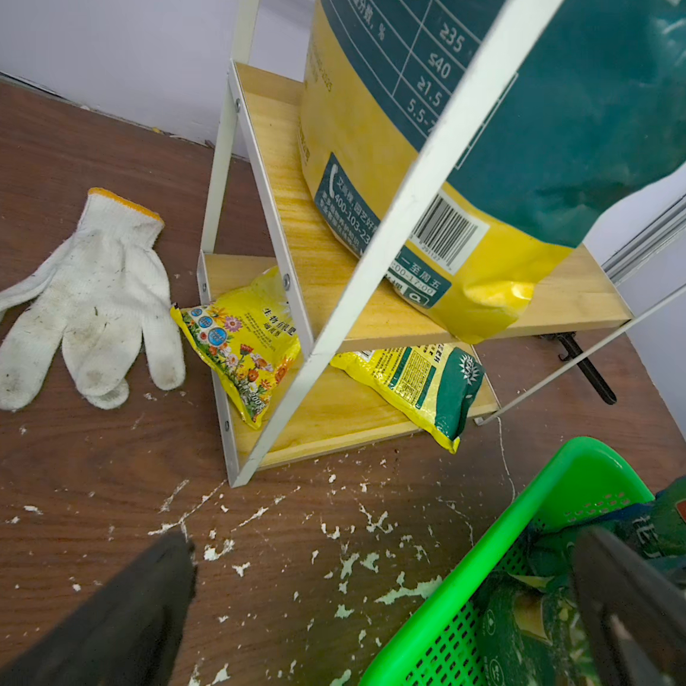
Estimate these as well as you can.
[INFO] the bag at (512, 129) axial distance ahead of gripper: 72 millimetres
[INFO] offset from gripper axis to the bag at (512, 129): 41 millimetres to the right / 83 millimetres up
